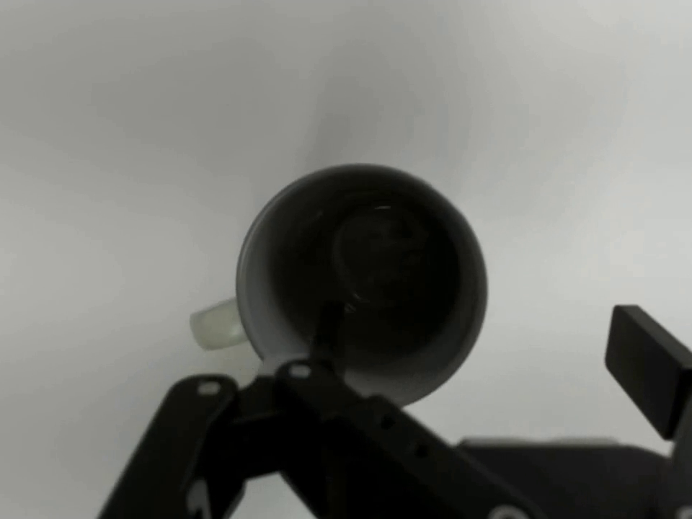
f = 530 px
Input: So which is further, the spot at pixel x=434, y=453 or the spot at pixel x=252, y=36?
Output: spot at pixel x=252, y=36
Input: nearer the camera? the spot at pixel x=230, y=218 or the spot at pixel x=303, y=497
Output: spot at pixel x=303, y=497
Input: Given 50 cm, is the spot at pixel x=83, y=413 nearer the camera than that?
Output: Yep.
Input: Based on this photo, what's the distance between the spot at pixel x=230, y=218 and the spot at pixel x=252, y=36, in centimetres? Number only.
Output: 10.1
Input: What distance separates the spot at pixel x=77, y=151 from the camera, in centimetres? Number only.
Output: 31.7
